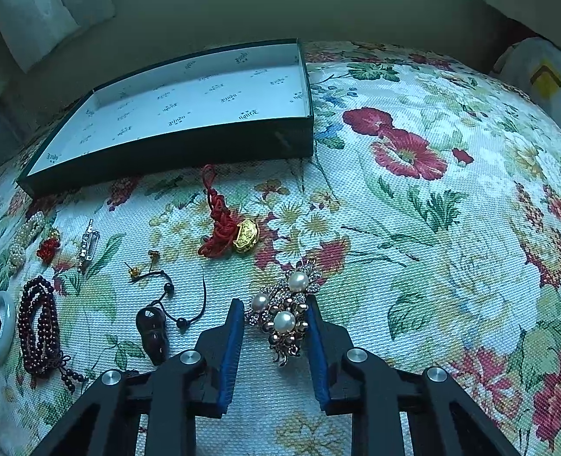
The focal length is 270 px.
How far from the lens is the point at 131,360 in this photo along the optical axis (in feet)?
0.382

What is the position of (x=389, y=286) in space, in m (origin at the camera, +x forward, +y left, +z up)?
(0.130, -0.057, -0.030)

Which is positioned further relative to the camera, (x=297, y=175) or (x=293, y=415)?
(x=297, y=175)

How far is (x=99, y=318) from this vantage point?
5.19 inches

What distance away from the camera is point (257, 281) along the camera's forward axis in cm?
13.9

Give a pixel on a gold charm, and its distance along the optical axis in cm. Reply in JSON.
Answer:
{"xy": [246, 236], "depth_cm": 14.8}

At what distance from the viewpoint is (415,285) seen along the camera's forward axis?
0.128 metres

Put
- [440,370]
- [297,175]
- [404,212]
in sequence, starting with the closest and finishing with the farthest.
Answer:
1. [440,370]
2. [404,212]
3. [297,175]

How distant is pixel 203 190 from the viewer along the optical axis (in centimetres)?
18.2

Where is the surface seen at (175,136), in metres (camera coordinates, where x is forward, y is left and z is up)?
(0.170, 0.073, 0.065)

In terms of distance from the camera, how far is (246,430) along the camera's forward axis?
0.094m

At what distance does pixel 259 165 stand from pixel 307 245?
76mm

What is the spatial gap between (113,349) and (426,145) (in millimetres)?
268

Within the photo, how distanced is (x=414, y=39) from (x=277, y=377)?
683 mm

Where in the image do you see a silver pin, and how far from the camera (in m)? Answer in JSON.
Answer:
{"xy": [87, 245], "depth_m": 0.156}

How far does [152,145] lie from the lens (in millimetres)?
176

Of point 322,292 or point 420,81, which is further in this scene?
point 420,81

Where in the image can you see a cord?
(160, 272)

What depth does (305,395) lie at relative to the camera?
103mm
